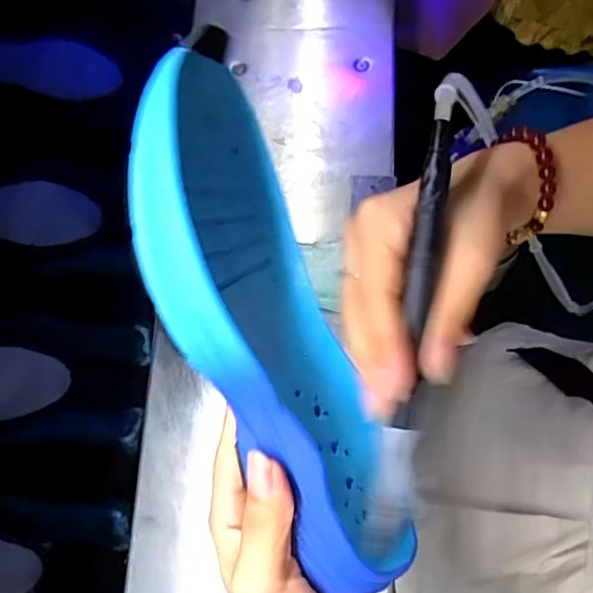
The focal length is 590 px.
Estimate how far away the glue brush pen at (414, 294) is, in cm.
24.5
